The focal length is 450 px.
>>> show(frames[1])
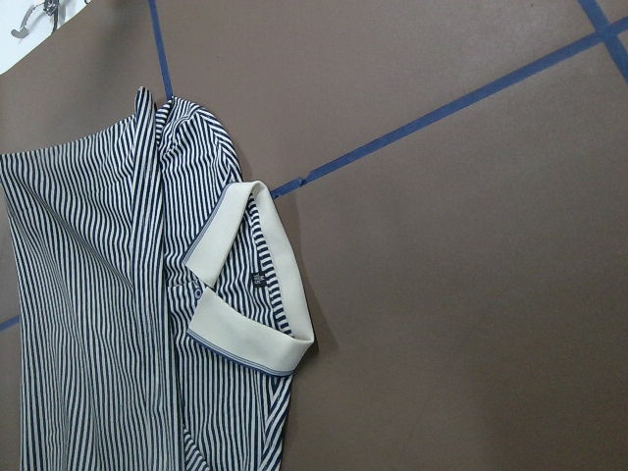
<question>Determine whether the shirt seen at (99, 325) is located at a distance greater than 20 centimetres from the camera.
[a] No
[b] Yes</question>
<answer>[b] Yes</answer>
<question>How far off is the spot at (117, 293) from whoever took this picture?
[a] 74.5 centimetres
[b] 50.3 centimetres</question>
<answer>[b] 50.3 centimetres</answer>
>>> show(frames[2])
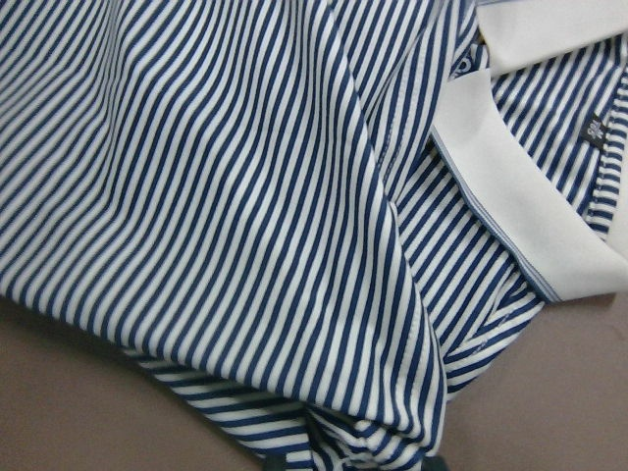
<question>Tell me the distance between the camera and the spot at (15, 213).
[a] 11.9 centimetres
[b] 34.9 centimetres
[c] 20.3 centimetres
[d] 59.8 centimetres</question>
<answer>[c] 20.3 centimetres</answer>
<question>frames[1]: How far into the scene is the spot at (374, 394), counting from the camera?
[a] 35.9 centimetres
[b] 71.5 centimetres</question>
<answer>[a] 35.9 centimetres</answer>
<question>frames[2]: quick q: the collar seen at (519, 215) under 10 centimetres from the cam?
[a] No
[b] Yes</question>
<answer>[a] No</answer>
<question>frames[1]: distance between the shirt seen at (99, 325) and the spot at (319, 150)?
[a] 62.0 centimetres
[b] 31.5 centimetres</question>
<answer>[b] 31.5 centimetres</answer>
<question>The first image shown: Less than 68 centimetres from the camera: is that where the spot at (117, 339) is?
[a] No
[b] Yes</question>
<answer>[b] Yes</answer>
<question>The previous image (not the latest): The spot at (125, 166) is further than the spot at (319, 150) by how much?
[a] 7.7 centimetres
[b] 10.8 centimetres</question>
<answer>[b] 10.8 centimetres</answer>
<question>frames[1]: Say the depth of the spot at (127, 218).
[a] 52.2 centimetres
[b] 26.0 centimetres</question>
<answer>[a] 52.2 centimetres</answer>
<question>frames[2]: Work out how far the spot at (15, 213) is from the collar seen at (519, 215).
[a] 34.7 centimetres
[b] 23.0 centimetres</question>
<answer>[b] 23.0 centimetres</answer>
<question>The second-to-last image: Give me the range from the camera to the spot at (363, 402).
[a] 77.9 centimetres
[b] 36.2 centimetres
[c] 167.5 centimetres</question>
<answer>[b] 36.2 centimetres</answer>
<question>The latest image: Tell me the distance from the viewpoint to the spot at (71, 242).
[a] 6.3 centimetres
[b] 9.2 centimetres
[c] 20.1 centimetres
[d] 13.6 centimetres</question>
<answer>[c] 20.1 centimetres</answer>
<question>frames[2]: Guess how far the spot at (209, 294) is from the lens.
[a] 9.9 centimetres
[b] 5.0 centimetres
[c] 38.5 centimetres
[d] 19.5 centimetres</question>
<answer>[d] 19.5 centimetres</answer>
